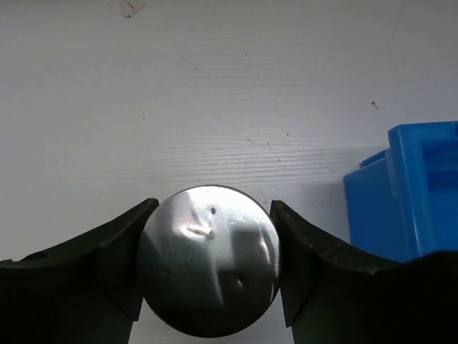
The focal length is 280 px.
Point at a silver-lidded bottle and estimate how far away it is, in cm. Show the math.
Location: (207, 279)
Edge pixels: (136, 261), (280, 261)
Apparent size = 280 - 136 = 144 px
Actual size ≈ 5.5 cm
Depth = focal length · actual size / apparent size = 280 · 5.5 / 144 = 10.7 cm
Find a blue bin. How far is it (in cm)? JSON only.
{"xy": [411, 193], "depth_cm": 14.6}
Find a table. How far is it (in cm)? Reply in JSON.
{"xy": [215, 86], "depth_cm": 27.5}
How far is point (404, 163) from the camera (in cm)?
14.9
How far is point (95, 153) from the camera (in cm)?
26.8
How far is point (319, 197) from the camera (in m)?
0.26
